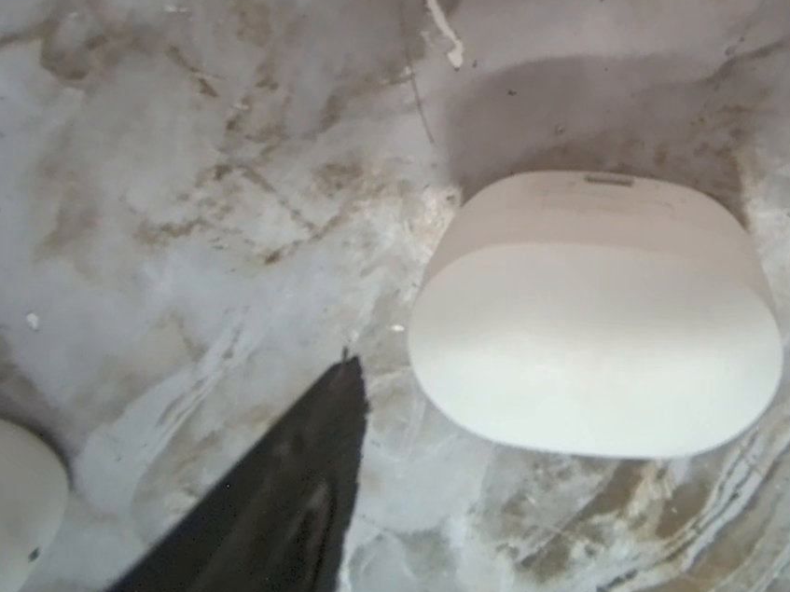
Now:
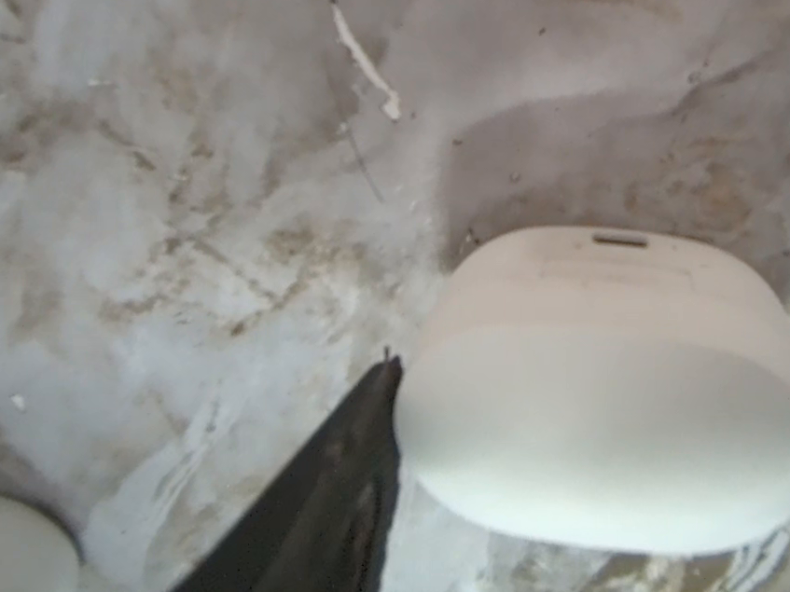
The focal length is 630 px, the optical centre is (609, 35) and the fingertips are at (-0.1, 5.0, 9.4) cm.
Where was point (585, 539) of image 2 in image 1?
[574, 446]
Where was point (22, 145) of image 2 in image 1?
[86, 64]
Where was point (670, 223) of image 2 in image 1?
[692, 180]
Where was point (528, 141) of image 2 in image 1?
[576, 96]
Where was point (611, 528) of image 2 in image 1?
[598, 435]
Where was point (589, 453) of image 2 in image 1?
[584, 364]
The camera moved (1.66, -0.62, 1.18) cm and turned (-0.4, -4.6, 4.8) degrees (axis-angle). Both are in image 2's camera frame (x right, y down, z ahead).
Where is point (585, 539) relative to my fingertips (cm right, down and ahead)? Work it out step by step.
Same point in image 1: (574, 446)
Lens distortion: small
Corrected for the turn = (574, 446) rotated by (0.4, 4.6, -4.8) degrees = (659, 440)
Shift in y = 440 - 539 = -99 px
Pixels from centre = 440 - 35 = 405 px
Depth = (focal length * move down - pixels from centre * move ahead) / shift = (630 * (-0.62) - 405 * 1.18) / (-99) = (-390.6 - 477.9) / (-99) = -868.5 / (-99) = 8.8 cm
Right of the camera ~ -0.3 cm
Down from the camera ~ 6.6 cm
From the fingertips = (right, down, depth) - fingertips = (-0.3, 6.6, 8.8) - (-0.1, 5.0, 9.4) = (-0.2, 1.6, -0.6) cm
Between the fingers? maybe
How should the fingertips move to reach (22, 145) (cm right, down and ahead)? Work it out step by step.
Same point in image 1: (86, 64)
Lens distortion: small
Corrected for the turn = (86, 64) rotated by (0.4, 4.6, -4.8) degrees = (170, 97)
Shift in x = 170 - 22 = 148 px
Pixels from centre = 170 - 609 = -439 px
Depth = (focal length * move right - pixels from centre * move ahead) / shift = (630 * 1.66 - (-439) * 1.18) / 148 = (1045.8 - (-518.02)) / 148 = 1563.82 / 148 = 10.6 cm
Right of the camera ~ -9.9 cm
Down from the camera ~ 1.7 cm
From the fingertips = (right, down, depth) - fingertips = (-9.9, 1.7, 10.6) - (-0.1, 5.0, 9.4) = (-9.8, -3.3, 1.2) cm
Between the fingers? no
